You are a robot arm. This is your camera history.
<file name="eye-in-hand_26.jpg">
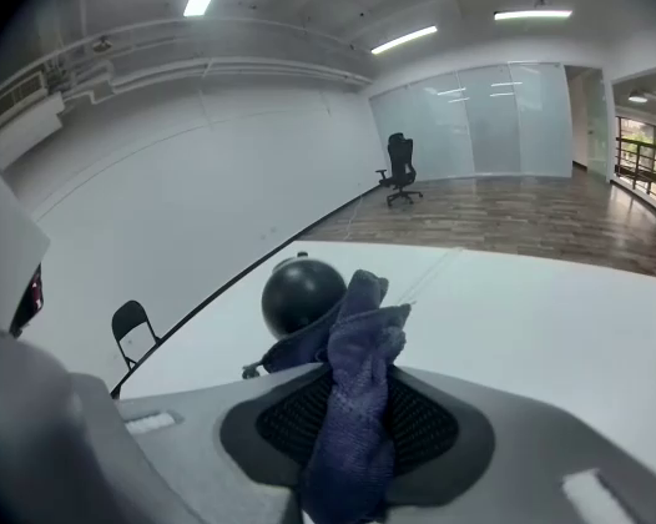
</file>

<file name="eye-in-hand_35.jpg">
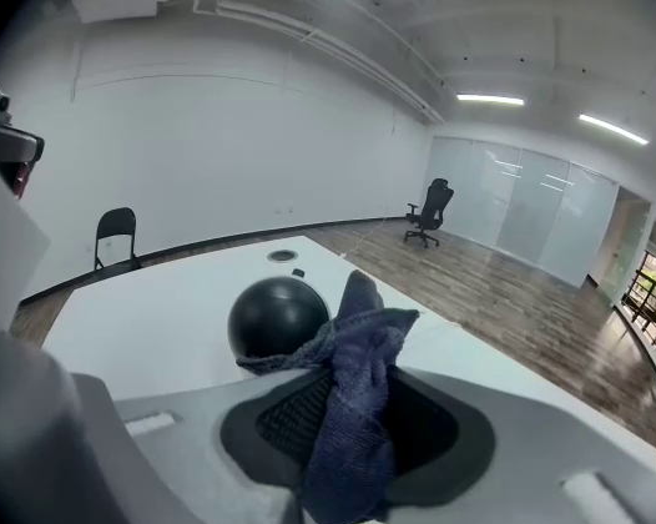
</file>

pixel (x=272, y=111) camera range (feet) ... 7.0
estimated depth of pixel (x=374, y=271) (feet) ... 6.4
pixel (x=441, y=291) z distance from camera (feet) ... 5.3
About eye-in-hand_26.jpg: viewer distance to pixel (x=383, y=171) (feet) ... 8.9
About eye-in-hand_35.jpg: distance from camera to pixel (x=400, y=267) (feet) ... 6.7
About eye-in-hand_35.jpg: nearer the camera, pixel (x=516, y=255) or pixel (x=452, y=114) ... pixel (x=516, y=255)
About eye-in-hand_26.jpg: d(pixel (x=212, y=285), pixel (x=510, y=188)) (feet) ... 14.9
